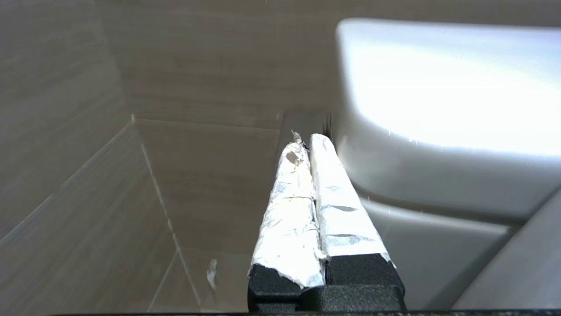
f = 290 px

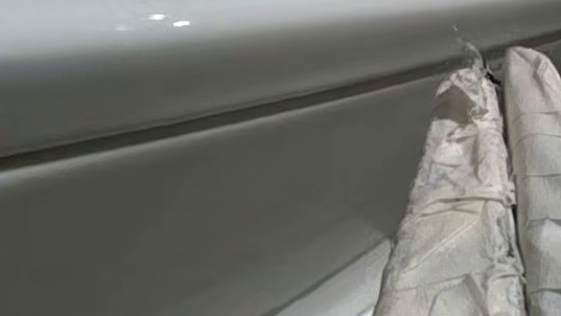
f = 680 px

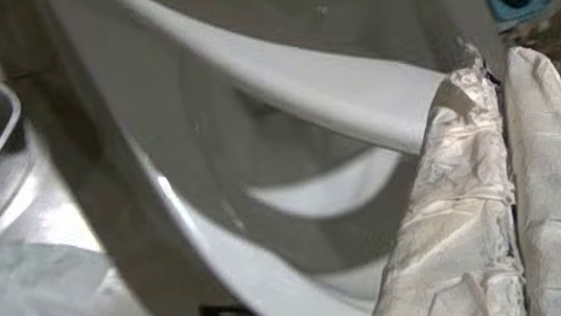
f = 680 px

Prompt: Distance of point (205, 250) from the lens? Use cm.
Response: 53.5

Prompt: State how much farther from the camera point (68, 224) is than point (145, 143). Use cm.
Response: 40.7

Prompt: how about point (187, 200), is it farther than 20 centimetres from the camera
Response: Yep

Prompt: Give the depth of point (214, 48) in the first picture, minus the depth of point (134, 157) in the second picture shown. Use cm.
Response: 15.2

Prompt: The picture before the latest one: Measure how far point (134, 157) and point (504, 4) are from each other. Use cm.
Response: 14.7

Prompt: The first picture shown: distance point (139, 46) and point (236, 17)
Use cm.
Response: 12.1

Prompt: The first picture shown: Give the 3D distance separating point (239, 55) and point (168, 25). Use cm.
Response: 8.1

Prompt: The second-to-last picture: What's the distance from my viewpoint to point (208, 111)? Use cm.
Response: 16.9

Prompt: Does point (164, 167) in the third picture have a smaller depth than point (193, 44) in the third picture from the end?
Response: Nope

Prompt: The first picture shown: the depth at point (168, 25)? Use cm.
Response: 30.5

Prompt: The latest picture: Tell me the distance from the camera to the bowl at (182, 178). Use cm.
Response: 54.5

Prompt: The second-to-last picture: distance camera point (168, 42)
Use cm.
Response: 14.7

